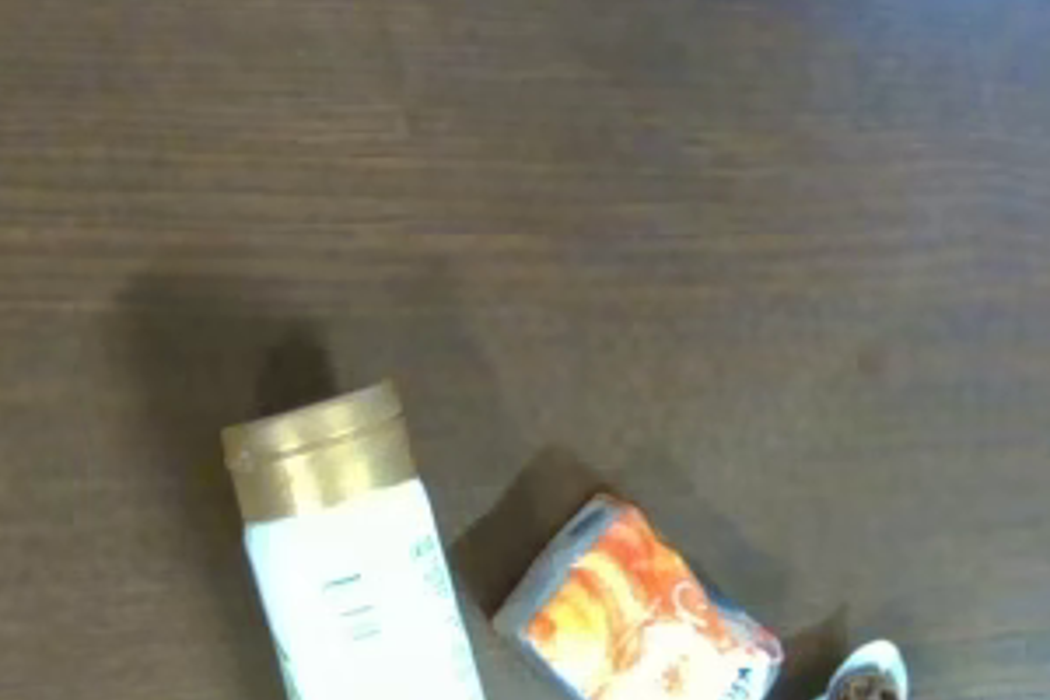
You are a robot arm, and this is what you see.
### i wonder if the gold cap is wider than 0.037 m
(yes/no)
no

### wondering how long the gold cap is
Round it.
0.04 m

